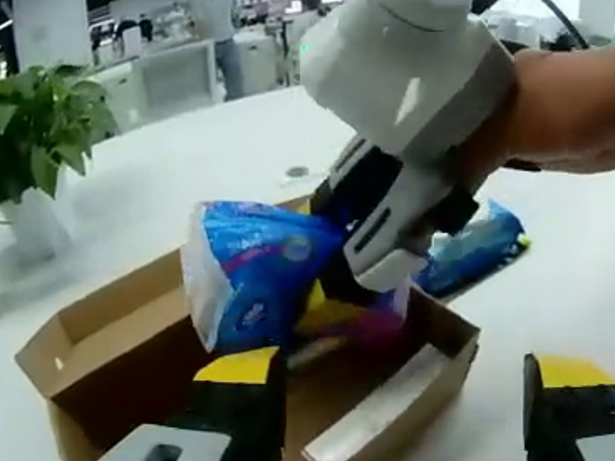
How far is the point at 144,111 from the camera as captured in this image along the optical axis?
1.69 m

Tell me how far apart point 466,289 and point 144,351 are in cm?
31.1

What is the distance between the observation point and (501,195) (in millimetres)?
469

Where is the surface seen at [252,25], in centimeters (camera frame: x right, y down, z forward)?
(-69.7, -210.6, 330.7)

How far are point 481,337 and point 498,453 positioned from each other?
11.7 centimetres

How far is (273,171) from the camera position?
2.024 ft

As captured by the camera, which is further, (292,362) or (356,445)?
(292,362)

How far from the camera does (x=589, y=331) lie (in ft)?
0.85

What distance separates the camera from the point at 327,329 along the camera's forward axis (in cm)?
20.4

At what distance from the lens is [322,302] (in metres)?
0.18

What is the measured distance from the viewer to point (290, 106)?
3.019ft

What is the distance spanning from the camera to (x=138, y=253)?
0.48 meters

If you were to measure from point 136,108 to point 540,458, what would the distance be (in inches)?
78.80

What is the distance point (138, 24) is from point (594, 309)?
6191mm

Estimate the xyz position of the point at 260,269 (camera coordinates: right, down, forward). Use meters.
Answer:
(-0.024, 0.019, 0.176)

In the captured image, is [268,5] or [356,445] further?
[268,5]

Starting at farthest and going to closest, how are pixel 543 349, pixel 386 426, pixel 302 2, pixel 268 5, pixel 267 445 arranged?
pixel 268 5
pixel 302 2
pixel 543 349
pixel 386 426
pixel 267 445

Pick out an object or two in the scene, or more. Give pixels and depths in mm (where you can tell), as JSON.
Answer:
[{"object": "cardboard box", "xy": [96, 354]}, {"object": "white bench", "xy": [599, 287], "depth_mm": 295}, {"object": "green plant", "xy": [12, 136]}, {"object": "blue soft pack", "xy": [248, 287], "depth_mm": 173}]
